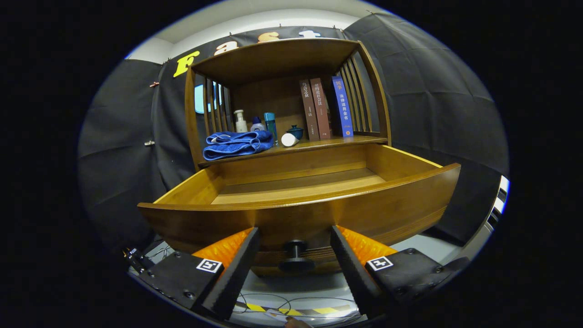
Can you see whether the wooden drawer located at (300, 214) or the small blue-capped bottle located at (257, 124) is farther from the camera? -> small blue-capped bottle
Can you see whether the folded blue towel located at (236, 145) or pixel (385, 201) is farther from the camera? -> folded blue towel located at (236, 145)
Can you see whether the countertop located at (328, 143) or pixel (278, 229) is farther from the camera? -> countertop located at (328, 143)
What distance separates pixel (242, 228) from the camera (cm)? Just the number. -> 13.6
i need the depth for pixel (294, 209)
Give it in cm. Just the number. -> 12.9
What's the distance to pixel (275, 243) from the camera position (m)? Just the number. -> 0.142
